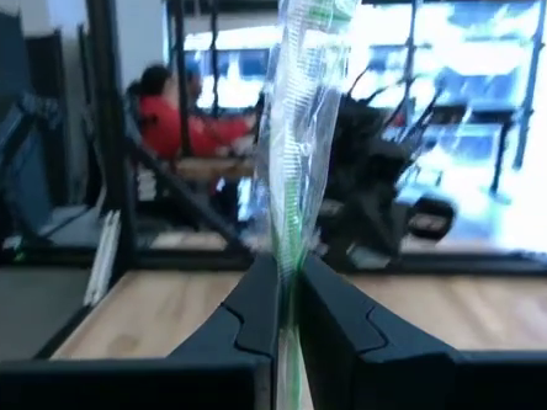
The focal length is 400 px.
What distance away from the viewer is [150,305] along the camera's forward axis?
57.4 centimetres

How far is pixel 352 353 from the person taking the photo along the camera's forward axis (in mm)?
63

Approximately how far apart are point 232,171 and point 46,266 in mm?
1012

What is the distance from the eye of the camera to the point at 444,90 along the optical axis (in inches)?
173.48

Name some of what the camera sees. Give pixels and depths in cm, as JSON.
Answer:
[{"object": "plastic-wrapped green toothbrush", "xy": [301, 126], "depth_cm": 10.5}]

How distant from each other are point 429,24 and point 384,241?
14.811 ft

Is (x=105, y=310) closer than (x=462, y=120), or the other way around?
(x=105, y=310)

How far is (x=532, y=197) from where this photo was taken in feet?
12.887

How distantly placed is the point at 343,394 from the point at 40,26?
4028mm

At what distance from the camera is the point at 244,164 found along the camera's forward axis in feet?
5.471

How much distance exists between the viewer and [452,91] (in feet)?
14.445

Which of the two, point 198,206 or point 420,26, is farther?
point 420,26

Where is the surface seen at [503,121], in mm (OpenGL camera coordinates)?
(2424, 886, -4316)

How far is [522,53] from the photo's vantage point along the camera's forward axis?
4236 millimetres

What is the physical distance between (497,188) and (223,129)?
346.4cm

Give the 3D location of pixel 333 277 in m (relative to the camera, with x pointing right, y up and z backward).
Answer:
(0.013, -0.016, -0.089)

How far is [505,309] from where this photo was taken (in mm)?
569

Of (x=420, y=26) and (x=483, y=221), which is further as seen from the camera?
(x=420, y=26)
